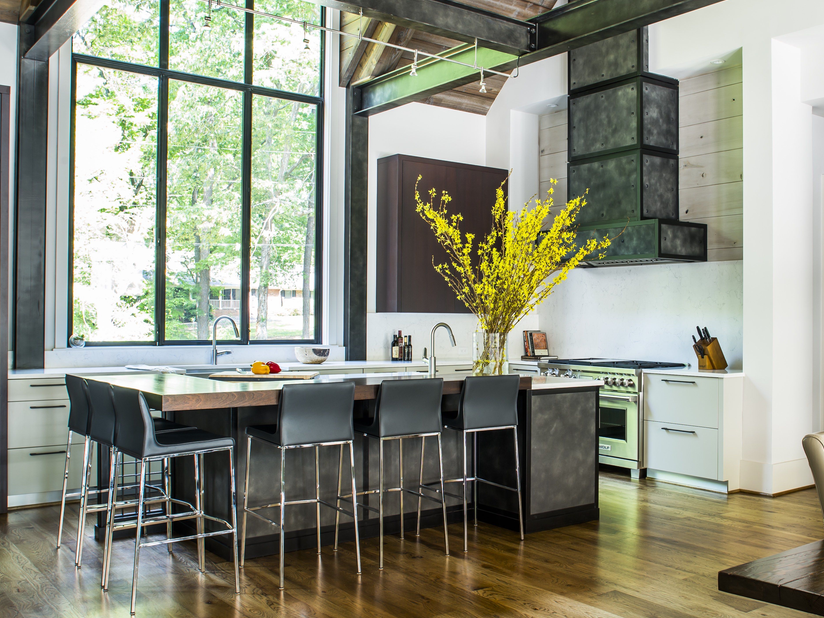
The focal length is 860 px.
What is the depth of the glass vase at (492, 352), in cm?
481.6
